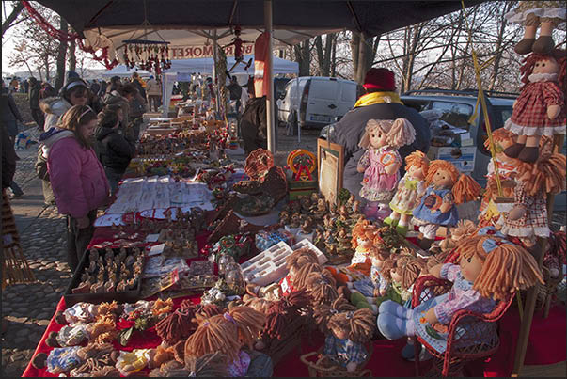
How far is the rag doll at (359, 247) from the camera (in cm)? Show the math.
Opposite edges: (376, 225), (338, 283)
Actual span ~ 37.5 cm
Span in pixels = sqrt((376 - 338)**2 + (283 - 225)**2) = 69 px
Focal length ~ 390 px
Depth = focal length * actual span / span in pixels = 390 * 37.5 / 69 = 212.0 cm
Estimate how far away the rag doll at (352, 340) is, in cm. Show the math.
Opposite edges: (349, 310), (349, 372)
Actual span ~ 22.9 cm
Span in pixels = 372 - 310 = 62 px
Depth = focal length * actual span / span in pixels = 390 * 22.9 / 62 = 144.0 cm
